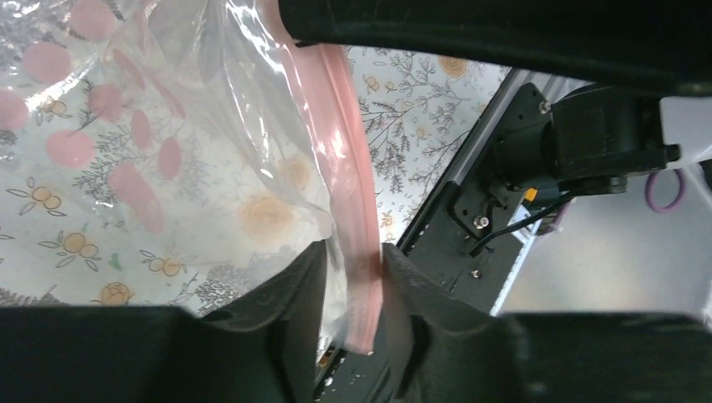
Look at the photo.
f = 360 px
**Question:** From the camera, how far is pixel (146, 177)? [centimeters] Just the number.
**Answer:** 26

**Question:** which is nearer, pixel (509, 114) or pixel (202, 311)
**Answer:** pixel (202, 311)

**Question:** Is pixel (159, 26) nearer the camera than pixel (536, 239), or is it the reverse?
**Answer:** pixel (159, 26)

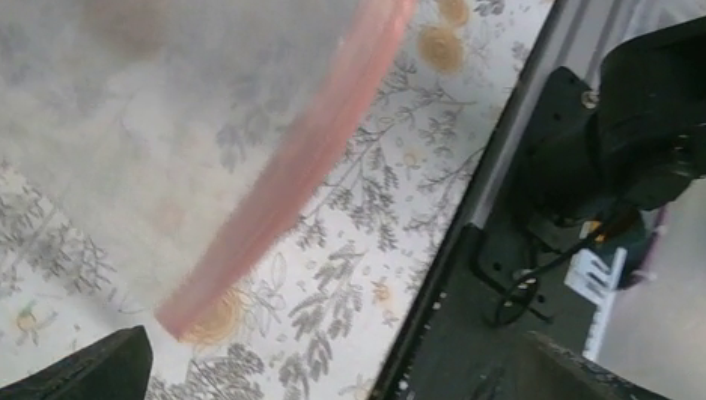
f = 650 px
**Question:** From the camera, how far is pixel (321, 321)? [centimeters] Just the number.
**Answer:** 37

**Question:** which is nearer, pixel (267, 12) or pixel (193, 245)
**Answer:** pixel (193, 245)

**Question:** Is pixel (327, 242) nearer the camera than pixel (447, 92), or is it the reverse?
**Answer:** pixel (327, 242)

